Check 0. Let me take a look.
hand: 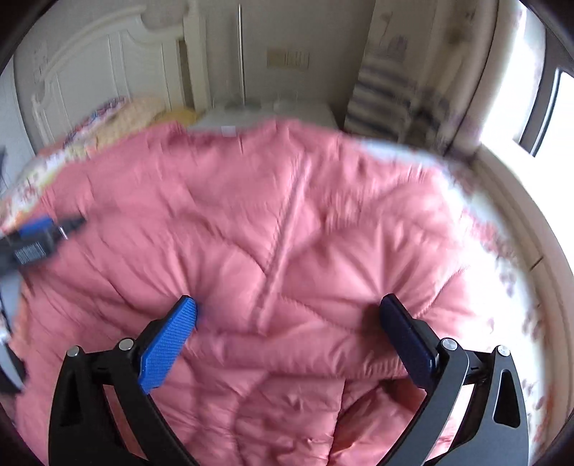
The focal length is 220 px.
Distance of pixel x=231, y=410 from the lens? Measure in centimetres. 8.8 cm
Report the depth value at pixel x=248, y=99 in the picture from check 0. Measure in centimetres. 83.0 cm
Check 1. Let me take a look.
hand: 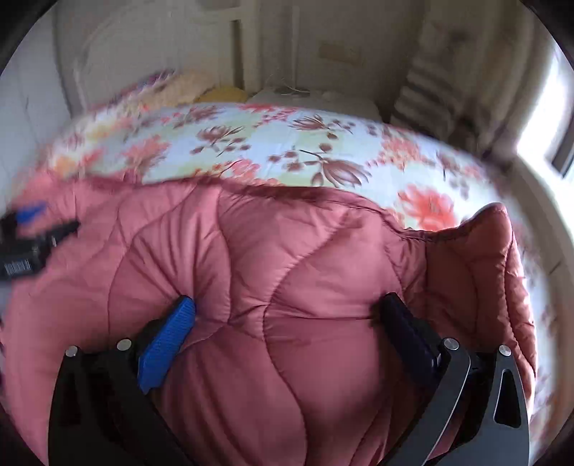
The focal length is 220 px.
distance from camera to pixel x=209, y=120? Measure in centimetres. 32.6 cm
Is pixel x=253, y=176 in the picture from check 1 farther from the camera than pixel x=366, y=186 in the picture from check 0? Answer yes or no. yes
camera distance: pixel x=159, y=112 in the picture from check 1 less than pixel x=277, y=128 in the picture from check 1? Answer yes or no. no
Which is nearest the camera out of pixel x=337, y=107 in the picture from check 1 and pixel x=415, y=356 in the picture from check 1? pixel x=415, y=356 in the picture from check 1
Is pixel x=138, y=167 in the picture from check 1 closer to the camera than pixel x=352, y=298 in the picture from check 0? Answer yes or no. no
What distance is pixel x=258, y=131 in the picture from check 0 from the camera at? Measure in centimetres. 26.4 cm
